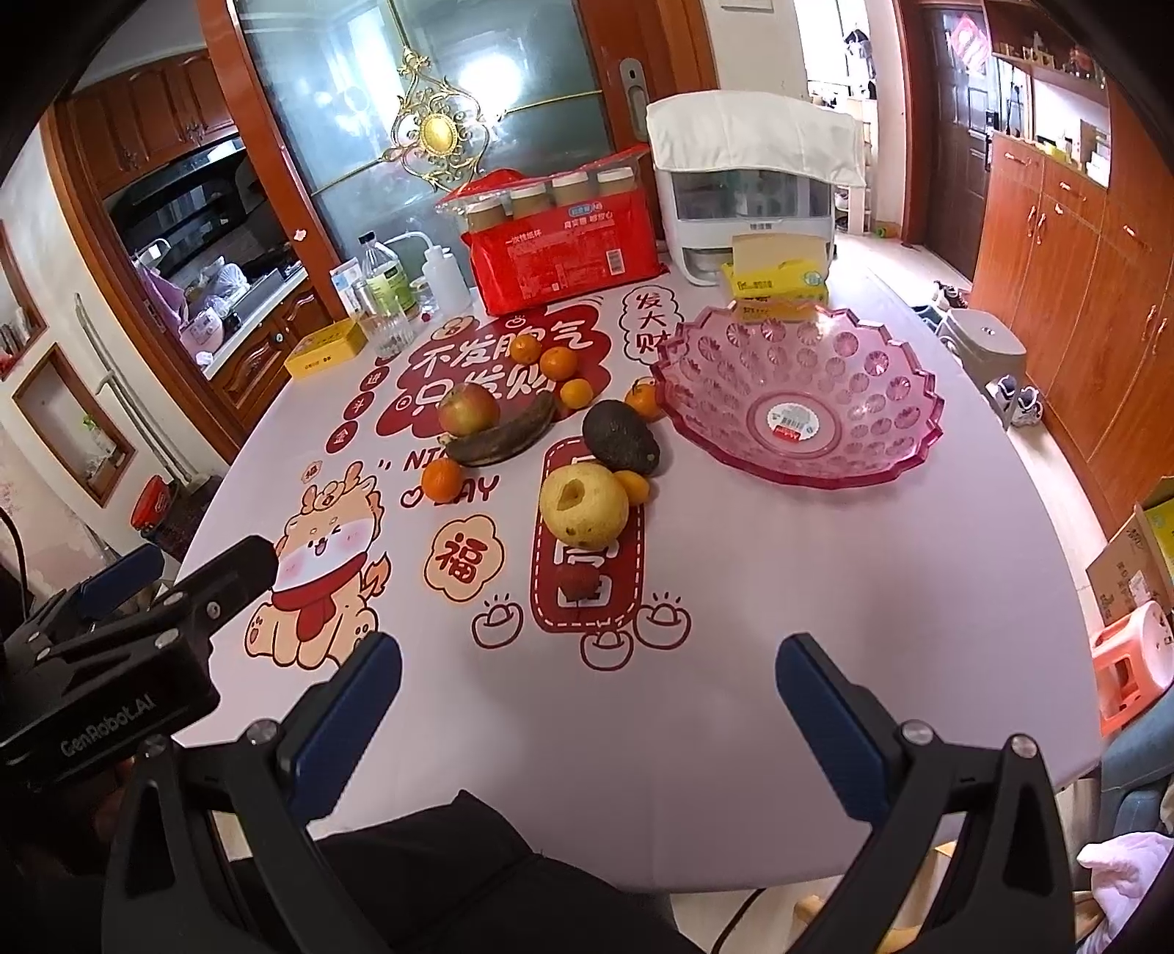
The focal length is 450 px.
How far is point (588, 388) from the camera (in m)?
0.479
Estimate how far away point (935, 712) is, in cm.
22.3
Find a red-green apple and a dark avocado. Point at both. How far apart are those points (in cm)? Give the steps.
Red-green apple: at (467, 408), depth ≈ 45.4 cm
Dark avocado: at (621, 436), depth ≈ 38.9 cm
Difference across the image ≈ 16.2 cm
Depth difference = 45.4 − 38.9 = 6.5 cm
Distance = √(difference across the image² + depth difference²) = √(16.2² + 6.5²) = 17.5 cm
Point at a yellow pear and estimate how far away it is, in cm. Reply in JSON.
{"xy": [585, 501], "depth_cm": 33.9}
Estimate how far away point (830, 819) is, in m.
0.206
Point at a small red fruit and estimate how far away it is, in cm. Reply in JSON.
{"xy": [577, 581], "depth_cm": 34.2}
